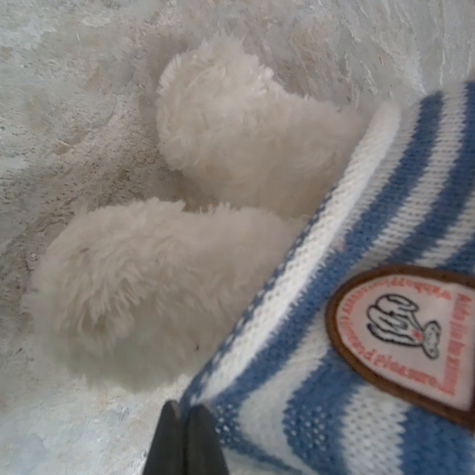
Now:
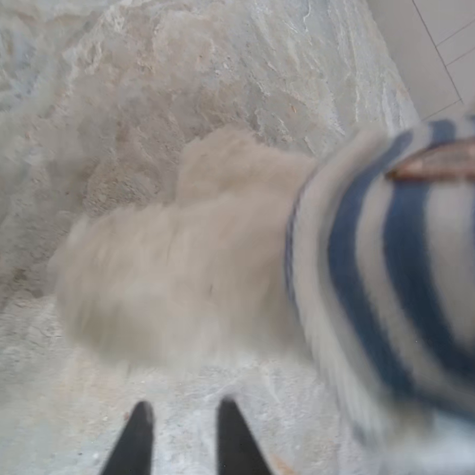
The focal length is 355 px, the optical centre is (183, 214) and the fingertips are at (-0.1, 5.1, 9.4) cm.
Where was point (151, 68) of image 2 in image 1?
out of view
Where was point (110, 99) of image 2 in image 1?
[210, 16]
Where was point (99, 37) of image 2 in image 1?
out of view
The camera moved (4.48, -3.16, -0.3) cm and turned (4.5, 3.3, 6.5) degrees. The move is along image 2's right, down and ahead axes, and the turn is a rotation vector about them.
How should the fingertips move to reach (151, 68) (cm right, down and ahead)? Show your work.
Match in image 1: out of view, so can't triangulate
Depth by eye: about 29.7 cm
Right of the camera: about -2.7 cm
Down from the camera: about -11.4 cm
From the fingertips = (right, down, depth) - fingertips = (-2.7, -11.4, 29.7) - (-0.1, 5.1, 9.4) = (-2.6, -16.5, 20.3) cm
Between the fingers? no
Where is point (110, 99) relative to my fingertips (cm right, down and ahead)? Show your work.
Match in image 1: (210, 16)
Lens distortion: small
Without the rotation = (210, 16) rotated by (-4.5, -3.3, -6.5) degrees = (169, 51)
Parallax in x = 169 - 110 = 59 px
Pixels from centre = 169 - 183 = -14 px
Depth = (focal length * move right - pixels from centre * move ahead) / parallax = (355 * 4.48 - (-14) * (-0.3)) / 59 = (1590.4 - 4.2) / 59 = 1586.2 / 59 = 26.9 cm
Right of the camera: about -5.6 cm
Down from the camera: about -8.1 cm
From the fingertips = (right, down, depth) - fingertips = (-5.6, -8.1, 26.9) - (-0.1, 5.1, 9.4) = (-5.5, -13.2, 17.5) cm
Between the fingers? no
